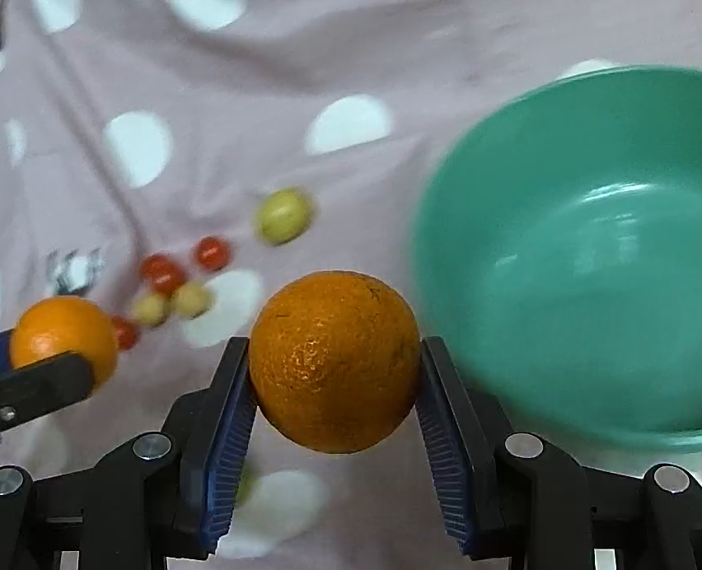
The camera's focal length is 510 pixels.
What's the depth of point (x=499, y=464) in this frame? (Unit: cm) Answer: 8.1 centimeters
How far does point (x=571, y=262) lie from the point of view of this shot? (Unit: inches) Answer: 10.2 inches
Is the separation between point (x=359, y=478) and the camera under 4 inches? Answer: no
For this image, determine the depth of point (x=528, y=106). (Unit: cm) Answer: 24.5 centimeters
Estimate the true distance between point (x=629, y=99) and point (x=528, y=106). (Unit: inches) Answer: 2.4 inches
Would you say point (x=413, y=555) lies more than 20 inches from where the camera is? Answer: no
